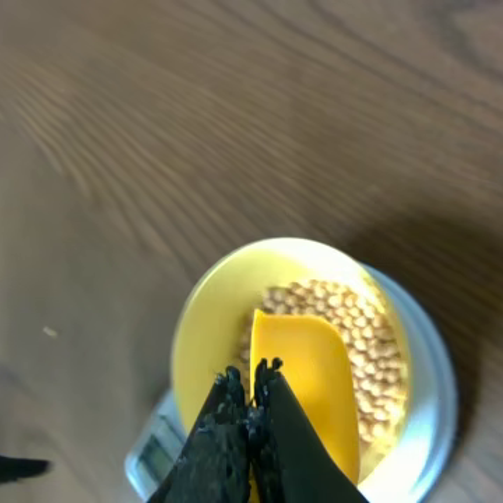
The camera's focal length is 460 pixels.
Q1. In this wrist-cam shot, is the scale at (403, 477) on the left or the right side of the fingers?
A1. Right.

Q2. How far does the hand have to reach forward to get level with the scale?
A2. 0.077 m along the approach axis.

